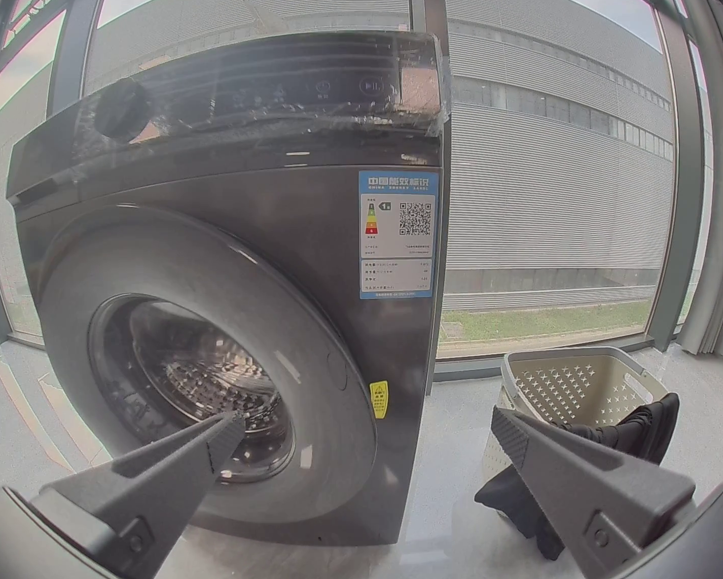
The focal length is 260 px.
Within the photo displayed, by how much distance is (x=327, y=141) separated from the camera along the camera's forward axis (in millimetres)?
183

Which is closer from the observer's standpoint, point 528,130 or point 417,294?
point 417,294

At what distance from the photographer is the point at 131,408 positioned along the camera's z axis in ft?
0.992

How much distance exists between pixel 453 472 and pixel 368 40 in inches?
34.22

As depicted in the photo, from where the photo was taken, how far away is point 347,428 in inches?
9.10

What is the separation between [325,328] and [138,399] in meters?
0.377

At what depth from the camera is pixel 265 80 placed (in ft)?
0.537

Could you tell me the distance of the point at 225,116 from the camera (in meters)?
0.168

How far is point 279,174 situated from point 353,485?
1.080ft

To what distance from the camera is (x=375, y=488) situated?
1.108 feet

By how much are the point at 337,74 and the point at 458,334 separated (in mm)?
996

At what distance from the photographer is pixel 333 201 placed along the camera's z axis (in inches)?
7.94

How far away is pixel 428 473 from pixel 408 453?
0.438 m

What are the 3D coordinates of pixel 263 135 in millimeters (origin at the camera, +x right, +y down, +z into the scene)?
(-75, -118, 176)

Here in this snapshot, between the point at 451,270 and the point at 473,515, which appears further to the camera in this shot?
the point at 451,270

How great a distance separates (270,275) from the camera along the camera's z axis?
7.07 inches

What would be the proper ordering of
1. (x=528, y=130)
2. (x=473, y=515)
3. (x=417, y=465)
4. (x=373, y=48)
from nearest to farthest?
(x=373, y=48)
(x=473, y=515)
(x=417, y=465)
(x=528, y=130)

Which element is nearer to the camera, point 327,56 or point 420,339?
point 327,56

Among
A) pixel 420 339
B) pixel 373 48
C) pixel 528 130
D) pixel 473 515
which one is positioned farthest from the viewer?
pixel 528 130

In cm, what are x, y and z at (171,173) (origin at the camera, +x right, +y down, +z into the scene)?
(-16.3, -9.8, 18.4)

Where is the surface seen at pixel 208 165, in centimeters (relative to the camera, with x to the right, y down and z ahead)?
(-12.5, -10.1, 18.4)

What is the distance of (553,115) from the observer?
707mm

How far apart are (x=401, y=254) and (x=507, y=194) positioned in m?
0.822
